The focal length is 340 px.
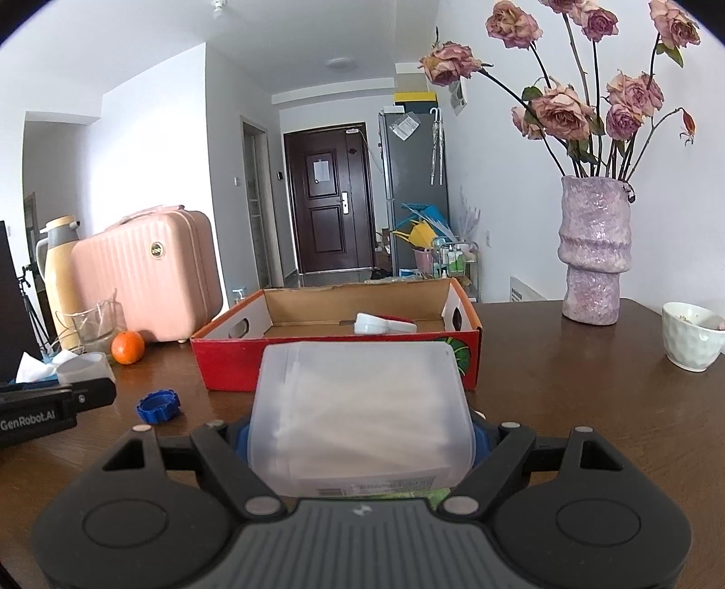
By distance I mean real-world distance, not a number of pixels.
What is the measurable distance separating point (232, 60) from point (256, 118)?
2.995 ft

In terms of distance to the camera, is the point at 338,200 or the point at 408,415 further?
the point at 338,200

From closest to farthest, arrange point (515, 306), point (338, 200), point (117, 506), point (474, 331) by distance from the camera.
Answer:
1. point (117, 506)
2. point (474, 331)
3. point (515, 306)
4. point (338, 200)

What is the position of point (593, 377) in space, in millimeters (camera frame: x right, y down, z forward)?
(267, 58, 324)

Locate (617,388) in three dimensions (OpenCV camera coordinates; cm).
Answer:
(28.2, 6.8, 29.2)

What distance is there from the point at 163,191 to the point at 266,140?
1.719 m

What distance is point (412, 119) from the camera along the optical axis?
8.255 feet

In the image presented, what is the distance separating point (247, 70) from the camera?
2.726 metres

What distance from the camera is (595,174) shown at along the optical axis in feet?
1.298

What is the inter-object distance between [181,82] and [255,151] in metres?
1.541

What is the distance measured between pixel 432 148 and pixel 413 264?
1.070 meters

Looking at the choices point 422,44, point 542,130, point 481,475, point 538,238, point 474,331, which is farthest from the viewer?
point 422,44

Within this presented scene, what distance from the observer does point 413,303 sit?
533 millimetres

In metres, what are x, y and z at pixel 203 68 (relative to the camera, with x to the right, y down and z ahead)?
(-1.362, -2.202, 1.987)

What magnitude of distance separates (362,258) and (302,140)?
191.5cm

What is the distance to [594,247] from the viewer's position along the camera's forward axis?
0.410 m

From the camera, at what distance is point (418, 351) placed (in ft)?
0.433

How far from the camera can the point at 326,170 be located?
429.6cm

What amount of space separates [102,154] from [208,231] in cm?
322.4

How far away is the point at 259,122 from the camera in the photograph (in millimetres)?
3384

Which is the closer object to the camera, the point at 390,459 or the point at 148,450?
the point at 148,450

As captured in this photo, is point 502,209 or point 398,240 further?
point 398,240

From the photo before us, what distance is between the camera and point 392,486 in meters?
0.102
